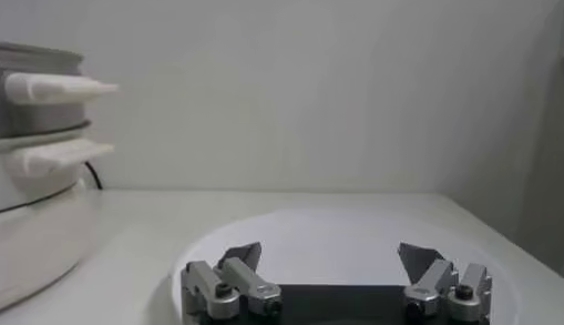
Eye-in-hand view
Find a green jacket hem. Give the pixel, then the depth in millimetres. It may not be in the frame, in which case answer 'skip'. skip
How far does the camera sit from the surface at (432, 14) in millimetres? Approximately 648 millimetres
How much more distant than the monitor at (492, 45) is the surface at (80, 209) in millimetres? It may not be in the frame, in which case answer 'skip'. skip
Find the steamer. Give the pixel, then the depth in millimetres. It may not be in the frame, in which case answer 'skip'. (6, 182), 309 millimetres
Which one is more in the foreground, the surface at (7, 268) or the surface at (533, 233)? The surface at (7, 268)
